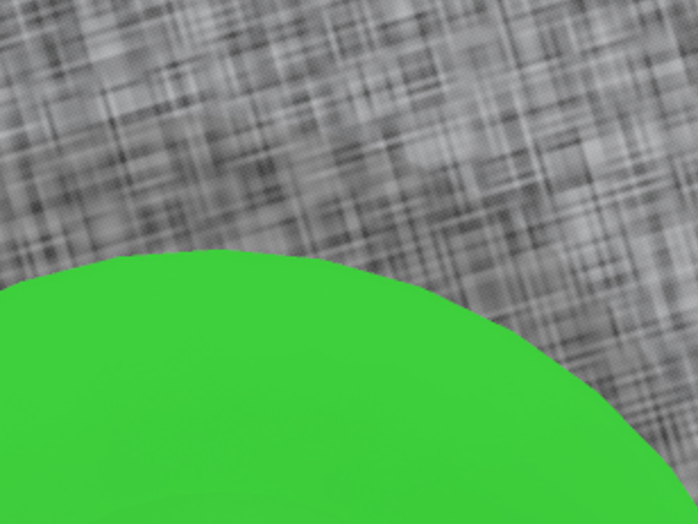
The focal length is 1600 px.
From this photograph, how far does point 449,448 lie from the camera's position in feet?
0.862

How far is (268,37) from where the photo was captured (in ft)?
0.915

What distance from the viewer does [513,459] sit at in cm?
26.0

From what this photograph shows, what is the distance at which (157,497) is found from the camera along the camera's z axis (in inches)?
10.71

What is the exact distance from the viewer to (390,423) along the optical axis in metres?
0.264

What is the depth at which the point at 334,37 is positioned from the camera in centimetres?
27.9

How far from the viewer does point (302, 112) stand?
0.278 meters

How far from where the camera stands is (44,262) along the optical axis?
278 millimetres
